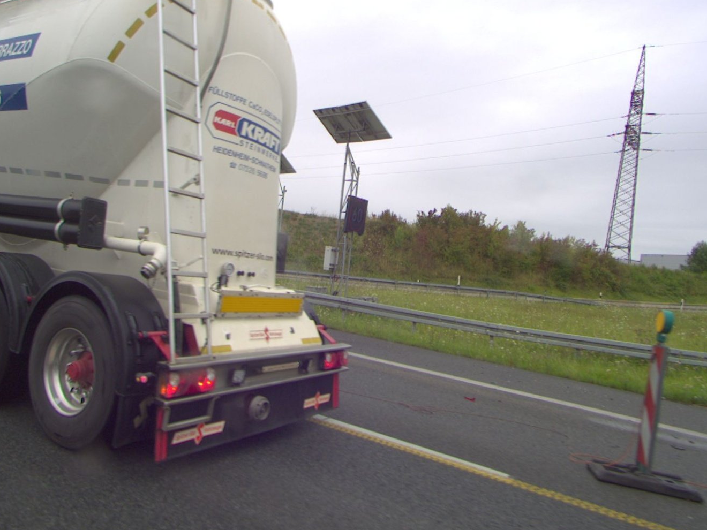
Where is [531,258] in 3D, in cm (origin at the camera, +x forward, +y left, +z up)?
(4903, -1618, 59)

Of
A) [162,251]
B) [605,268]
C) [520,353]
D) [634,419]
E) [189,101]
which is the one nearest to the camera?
[162,251]

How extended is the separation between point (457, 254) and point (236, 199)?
146 feet

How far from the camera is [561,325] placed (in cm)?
1703

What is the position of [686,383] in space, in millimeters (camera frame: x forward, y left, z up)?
(10788, -6594, -2257)

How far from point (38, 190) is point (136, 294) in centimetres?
161

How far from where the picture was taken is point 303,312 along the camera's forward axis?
4126mm

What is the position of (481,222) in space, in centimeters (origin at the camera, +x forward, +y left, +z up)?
(5244, -1252, 395)

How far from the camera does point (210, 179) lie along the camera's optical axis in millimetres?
3317

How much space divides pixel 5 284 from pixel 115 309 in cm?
155

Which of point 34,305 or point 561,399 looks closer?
point 34,305

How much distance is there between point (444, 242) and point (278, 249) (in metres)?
45.0

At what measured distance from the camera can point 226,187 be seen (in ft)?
11.9

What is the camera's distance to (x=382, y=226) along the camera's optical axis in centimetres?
4908

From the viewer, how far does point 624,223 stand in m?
77.4

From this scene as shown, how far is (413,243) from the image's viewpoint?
48208 millimetres

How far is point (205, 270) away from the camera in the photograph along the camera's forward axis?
328 cm

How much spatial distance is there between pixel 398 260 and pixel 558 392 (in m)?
36.5

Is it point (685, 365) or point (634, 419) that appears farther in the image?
point (685, 365)

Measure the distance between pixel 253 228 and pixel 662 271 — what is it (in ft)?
222

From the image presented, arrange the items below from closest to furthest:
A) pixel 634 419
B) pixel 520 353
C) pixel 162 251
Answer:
pixel 162 251 → pixel 634 419 → pixel 520 353

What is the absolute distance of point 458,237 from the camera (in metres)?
47.8

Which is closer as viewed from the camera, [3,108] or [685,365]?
[3,108]
